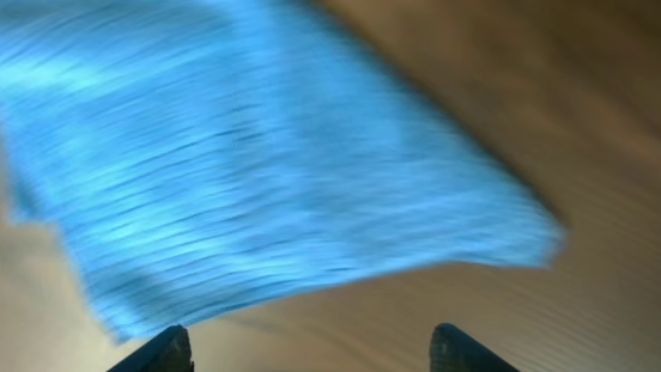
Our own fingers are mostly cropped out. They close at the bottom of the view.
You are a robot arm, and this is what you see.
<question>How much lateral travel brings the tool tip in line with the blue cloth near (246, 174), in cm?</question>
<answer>Left 3.3cm.</answer>
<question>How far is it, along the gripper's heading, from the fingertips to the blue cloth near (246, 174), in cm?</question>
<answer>Roughly 12.6cm.</answer>
